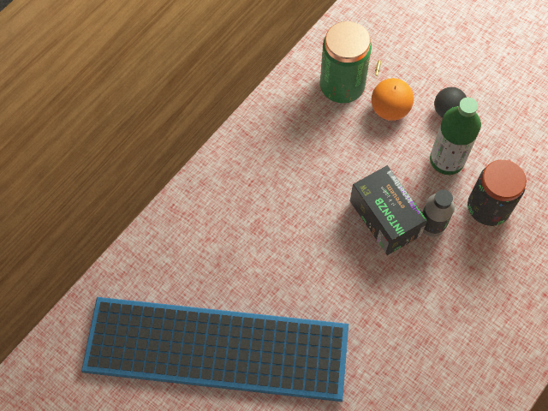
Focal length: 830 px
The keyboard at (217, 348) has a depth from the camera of 1.38 meters.
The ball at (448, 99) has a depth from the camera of 1.52 meters.
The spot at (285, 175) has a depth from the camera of 1.53 meters.
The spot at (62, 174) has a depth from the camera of 1.68 meters.
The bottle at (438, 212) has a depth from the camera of 1.40 meters.
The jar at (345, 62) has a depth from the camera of 1.46 meters.
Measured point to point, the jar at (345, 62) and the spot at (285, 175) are 0.23 meters apart.
